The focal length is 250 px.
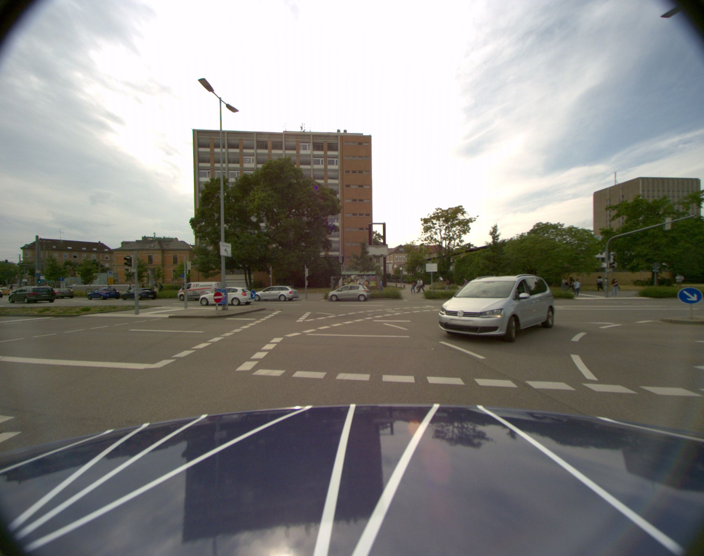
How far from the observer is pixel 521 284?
657 cm

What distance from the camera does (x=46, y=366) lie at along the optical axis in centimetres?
532

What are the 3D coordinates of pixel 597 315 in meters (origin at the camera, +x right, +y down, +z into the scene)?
(11.48, 1.64, 11.61)

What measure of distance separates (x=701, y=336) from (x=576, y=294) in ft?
62.5

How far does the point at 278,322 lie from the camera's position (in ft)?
35.5

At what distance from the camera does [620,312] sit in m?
12.5

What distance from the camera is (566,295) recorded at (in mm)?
21526

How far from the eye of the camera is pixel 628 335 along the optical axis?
720 centimetres

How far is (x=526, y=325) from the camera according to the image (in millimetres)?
6660

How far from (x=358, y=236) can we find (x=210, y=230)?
3687cm

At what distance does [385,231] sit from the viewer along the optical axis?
135ft

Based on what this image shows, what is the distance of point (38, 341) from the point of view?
25.1 ft

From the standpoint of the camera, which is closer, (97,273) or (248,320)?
(248,320)

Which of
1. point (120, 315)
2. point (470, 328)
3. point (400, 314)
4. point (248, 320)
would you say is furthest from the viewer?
point (120, 315)

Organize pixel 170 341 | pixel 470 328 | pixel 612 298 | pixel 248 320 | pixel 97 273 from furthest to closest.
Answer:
pixel 97 273 → pixel 612 298 → pixel 248 320 → pixel 170 341 → pixel 470 328

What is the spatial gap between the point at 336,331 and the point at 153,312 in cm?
1342

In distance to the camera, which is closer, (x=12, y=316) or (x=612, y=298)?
(x=12, y=316)

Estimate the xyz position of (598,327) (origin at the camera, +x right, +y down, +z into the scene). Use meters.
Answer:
(8.47, 1.61, 8.53)

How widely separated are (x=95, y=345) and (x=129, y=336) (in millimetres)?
1167

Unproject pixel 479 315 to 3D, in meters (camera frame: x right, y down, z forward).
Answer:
(3.20, 0.87, 6.26)

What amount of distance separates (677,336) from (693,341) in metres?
0.98

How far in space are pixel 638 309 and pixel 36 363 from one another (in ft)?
80.7

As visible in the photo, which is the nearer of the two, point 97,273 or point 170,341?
point 170,341
